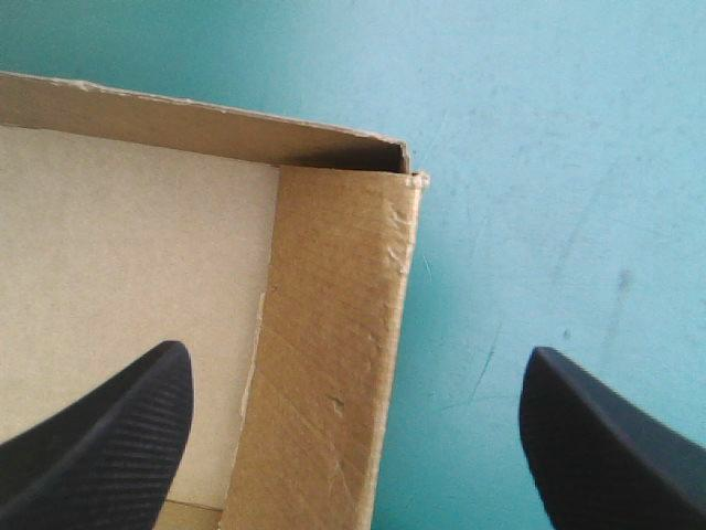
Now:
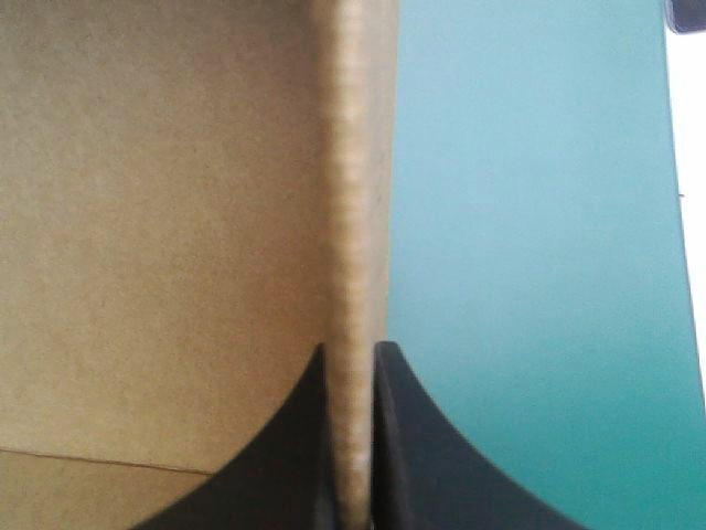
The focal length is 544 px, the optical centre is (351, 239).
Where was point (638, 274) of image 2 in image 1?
out of view
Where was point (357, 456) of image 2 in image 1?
moved
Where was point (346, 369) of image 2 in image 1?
moved
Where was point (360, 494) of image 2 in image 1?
moved
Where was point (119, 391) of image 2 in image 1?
out of view
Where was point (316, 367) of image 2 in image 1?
on the gripper
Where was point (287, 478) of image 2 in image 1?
on the gripper
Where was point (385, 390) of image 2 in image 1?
on the gripper
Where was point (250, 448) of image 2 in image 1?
on the gripper
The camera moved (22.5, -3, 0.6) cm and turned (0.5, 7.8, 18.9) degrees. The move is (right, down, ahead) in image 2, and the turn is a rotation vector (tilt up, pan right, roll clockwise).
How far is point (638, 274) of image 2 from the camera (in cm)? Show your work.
Same point in image 1: out of view, so can't triangulate
Estimated depth: about 29.5 cm
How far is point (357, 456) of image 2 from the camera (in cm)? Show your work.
Same point in image 1: it moved, so can't triangulate
Estimated depth: about 8.7 cm
